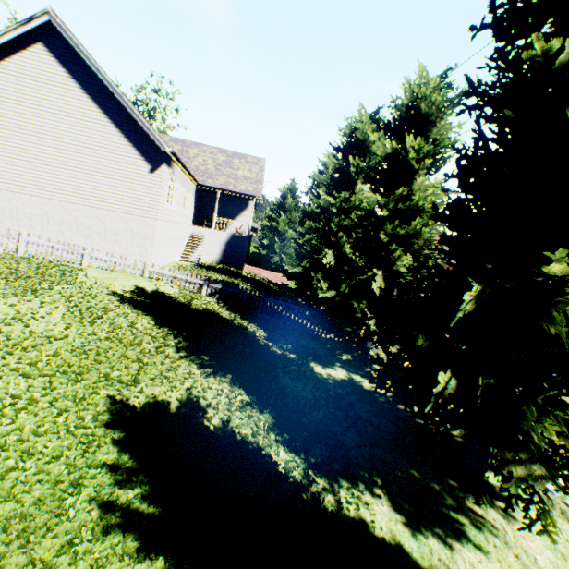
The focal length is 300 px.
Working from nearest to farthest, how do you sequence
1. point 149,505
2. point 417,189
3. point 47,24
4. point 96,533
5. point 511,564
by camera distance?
point 96,533
point 149,505
point 511,564
point 417,189
point 47,24

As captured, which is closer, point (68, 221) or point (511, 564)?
point (511, 564)

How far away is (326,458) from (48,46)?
19391mm

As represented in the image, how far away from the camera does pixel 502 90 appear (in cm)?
479

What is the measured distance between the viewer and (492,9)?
206 inches

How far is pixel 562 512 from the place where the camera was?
18.5 feet

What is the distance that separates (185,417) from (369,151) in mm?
9554

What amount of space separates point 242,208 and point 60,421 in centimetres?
2498

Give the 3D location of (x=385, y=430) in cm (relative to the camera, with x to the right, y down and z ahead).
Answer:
(251, 363, 731)

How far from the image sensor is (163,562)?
3.01 metres

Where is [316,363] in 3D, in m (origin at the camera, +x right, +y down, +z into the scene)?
(1.15, 2.84, 10.59)

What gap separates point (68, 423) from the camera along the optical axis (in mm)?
4263

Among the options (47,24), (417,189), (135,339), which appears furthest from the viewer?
(47,24)

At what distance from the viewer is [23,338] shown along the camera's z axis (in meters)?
6.04

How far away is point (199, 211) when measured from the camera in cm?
2703

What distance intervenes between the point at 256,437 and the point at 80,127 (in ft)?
52.3

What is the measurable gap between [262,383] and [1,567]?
5.40 m

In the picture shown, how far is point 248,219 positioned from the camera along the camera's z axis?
91.1 ft

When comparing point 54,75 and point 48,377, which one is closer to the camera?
point 48,377

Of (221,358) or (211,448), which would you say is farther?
(221,358)

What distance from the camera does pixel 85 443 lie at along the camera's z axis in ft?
13.4

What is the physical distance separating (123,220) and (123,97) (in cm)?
549

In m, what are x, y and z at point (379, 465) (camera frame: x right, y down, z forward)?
(1.93, 3.68, 6.00)
